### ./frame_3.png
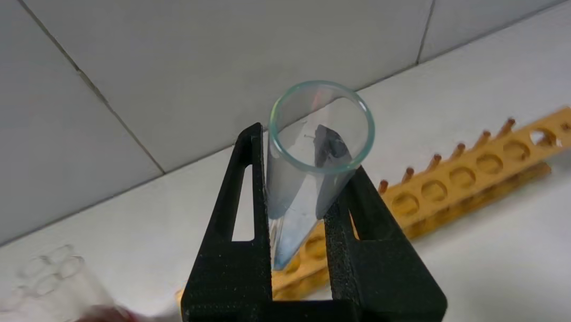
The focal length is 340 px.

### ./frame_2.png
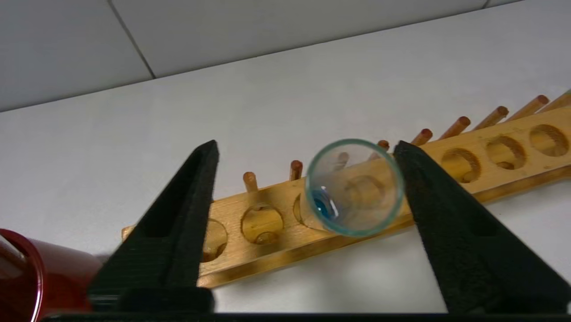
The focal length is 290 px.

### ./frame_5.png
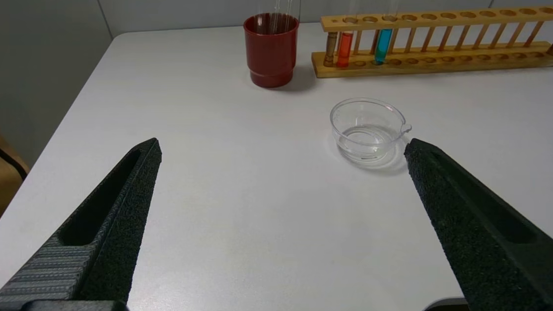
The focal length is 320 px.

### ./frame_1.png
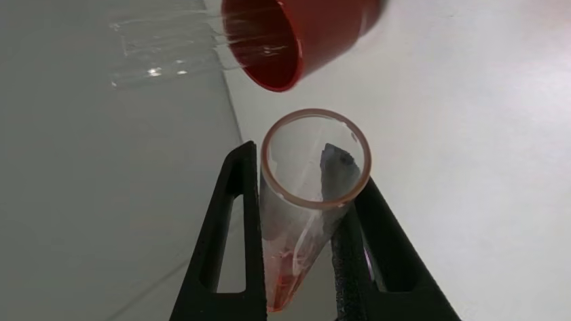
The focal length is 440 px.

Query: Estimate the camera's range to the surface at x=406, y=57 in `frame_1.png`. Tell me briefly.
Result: Estimated at 34.2 cm.
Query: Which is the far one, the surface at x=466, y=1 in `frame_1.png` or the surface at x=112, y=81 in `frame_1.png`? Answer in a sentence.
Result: I think the surface at x=112, y=81 in `frame_1.png`.
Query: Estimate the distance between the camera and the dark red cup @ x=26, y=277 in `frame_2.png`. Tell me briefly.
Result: 15.0 cm or so.
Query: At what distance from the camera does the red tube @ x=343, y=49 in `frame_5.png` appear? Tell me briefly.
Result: About 51.2 cm from the camera.
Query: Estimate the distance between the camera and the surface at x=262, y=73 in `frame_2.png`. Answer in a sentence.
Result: Its depth is about 31.6 cm.
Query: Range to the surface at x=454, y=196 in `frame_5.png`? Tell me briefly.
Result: About 9.6 cm from the camera.
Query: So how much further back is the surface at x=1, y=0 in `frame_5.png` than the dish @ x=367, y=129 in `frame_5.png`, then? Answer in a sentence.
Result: The gap is 18.2 cm.
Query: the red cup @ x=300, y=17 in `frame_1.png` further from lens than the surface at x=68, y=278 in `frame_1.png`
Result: Nope.
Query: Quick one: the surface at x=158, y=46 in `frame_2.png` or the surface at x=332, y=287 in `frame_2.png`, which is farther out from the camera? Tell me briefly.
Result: Probably the surface at x=158, y=46 in `frame_2.png`.
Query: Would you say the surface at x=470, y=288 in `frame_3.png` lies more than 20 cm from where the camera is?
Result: Yep.
